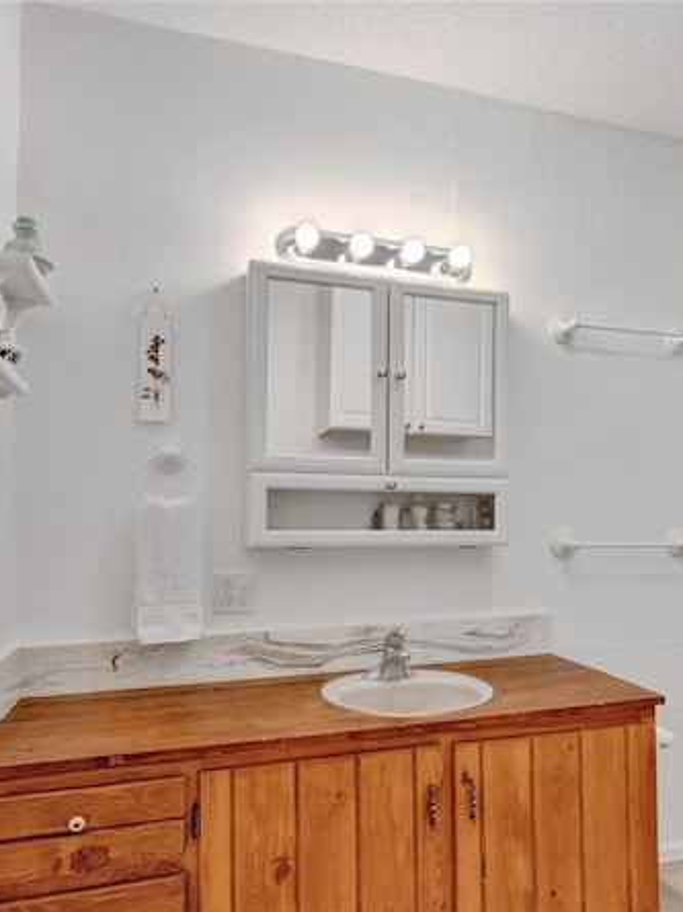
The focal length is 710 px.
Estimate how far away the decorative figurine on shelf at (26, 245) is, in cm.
150.9
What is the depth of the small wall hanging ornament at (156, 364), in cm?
189.6
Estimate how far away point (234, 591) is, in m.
1.969
